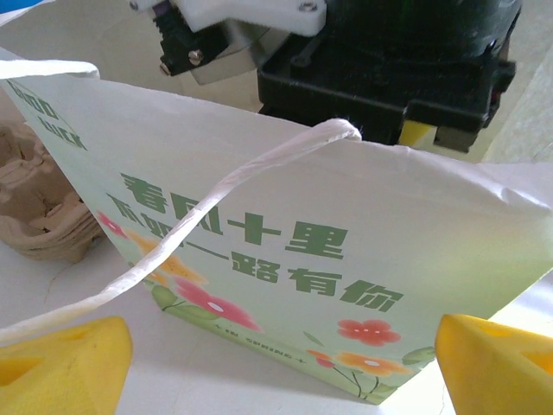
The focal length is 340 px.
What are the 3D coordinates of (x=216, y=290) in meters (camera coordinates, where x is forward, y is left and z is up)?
(0.199, 0.035, -0.049)

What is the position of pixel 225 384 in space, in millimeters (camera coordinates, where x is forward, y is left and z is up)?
(278, 43, -146)

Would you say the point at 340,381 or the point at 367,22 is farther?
the point at 340,381

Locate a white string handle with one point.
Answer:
[234,181]

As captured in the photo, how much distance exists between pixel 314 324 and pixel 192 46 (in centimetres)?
14.5

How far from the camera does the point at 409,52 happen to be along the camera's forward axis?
3.67 inches

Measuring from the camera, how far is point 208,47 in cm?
13.8

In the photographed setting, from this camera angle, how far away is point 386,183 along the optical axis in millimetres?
82

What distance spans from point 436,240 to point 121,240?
0.187m

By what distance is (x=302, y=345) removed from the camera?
0.219 metres

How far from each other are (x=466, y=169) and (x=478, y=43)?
0.040 m

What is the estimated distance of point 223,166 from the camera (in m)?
0.102

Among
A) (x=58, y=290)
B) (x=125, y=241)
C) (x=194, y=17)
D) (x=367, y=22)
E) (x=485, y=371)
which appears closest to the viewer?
(x=485, y=371)

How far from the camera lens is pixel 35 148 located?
1.198 ft

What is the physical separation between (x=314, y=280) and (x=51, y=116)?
4.78 inches

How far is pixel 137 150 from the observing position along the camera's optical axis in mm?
118

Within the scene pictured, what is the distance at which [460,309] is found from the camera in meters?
0.115
